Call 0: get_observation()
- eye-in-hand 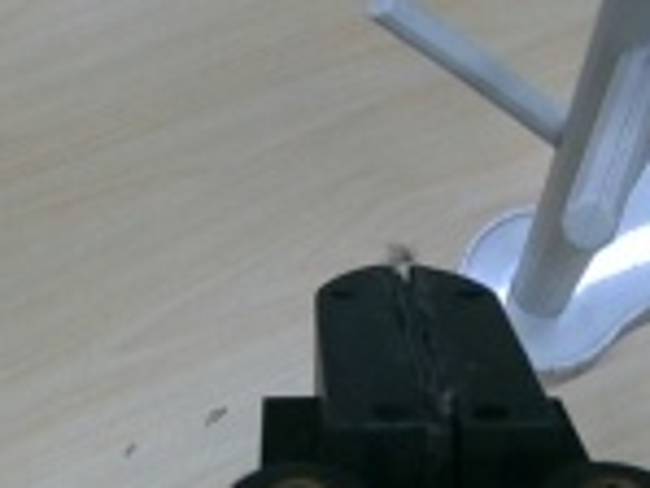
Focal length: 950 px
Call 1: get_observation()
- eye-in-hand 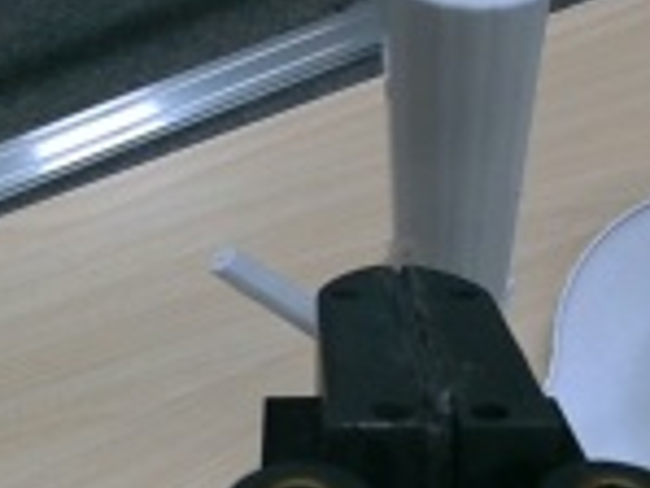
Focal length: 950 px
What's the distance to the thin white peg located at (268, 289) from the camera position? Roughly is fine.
Around 209 millimeters.

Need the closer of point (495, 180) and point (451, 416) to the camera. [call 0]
The nearer one is point (451, 416).

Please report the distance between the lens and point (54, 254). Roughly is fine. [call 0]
The depth is 361 millimeters.

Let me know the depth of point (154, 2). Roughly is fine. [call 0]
Point (154, 2) sits about 391 millimeters away.

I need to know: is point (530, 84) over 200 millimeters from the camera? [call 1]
no

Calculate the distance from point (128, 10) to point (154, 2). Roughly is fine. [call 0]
~11 millimeters

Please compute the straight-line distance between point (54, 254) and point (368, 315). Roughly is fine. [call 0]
270 millimeters

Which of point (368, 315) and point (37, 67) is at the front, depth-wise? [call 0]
Looks like point (368, 315).

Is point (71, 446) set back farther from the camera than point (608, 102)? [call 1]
no

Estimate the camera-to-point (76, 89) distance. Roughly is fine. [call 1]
Maybe 1399 millimeters.

